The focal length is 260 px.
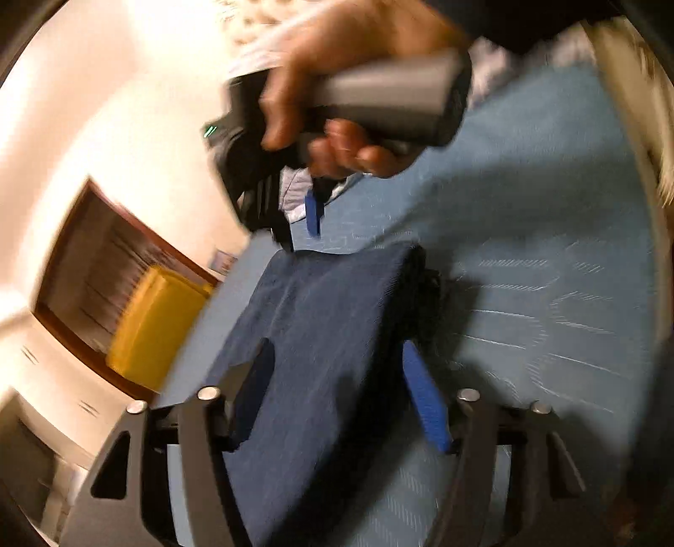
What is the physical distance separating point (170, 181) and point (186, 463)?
249.6 cm

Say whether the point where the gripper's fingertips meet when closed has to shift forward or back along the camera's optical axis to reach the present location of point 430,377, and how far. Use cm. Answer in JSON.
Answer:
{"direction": "back", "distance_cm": 4.7}

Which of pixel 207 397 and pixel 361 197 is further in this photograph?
pixel 361 197

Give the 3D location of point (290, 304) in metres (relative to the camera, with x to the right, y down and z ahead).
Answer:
(-0.045, 0.024, 0.234)

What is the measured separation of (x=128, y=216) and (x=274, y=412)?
2508 mm

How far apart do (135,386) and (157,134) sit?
2554 mm

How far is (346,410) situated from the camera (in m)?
0.11

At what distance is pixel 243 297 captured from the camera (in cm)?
57.9

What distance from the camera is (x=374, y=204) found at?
0.29 metres

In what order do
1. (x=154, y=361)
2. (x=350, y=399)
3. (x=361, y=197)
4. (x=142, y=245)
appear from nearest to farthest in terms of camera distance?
(x=350, y=399) < (x=361, y=197) < (x=154, y=361) < (x=142, y=245)

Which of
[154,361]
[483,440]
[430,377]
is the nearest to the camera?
[483,440]

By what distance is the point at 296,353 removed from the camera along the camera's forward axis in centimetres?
17.8

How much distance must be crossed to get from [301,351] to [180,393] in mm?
687

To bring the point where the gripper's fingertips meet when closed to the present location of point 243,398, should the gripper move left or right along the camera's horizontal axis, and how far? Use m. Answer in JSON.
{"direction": "left", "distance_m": 0.032}

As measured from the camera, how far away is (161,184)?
1814 mm

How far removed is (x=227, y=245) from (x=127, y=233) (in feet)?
7.44

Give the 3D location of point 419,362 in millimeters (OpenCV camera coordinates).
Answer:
(31, 32, 93)

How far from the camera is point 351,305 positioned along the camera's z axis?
0.506ft

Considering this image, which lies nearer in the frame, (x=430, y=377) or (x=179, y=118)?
(x=430, y=377)

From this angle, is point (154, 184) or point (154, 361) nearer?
point (154, 361)

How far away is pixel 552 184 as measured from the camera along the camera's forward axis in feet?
0.34

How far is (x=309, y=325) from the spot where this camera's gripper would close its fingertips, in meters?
0.06

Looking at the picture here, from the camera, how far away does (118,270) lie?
9.268 ft

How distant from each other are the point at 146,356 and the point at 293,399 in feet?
5.72

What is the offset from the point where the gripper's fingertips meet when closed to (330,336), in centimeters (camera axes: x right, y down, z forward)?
(-0.5, 0.1, 2.5)

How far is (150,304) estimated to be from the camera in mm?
1300

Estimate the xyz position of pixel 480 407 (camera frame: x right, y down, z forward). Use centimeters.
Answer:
(4.4, 4.0, 6.5)
